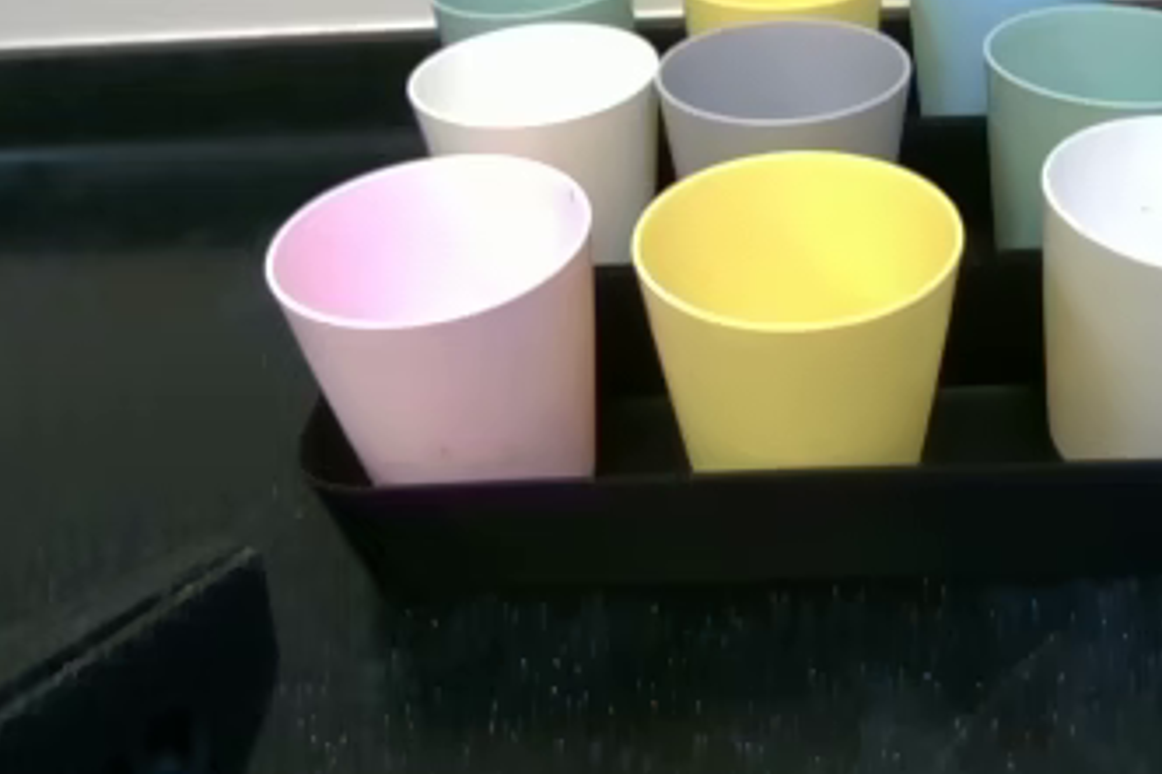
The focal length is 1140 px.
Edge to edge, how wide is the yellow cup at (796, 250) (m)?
0.065 m
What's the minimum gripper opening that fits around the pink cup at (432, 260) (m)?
0.065 m
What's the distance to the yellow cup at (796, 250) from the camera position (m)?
0.292 m
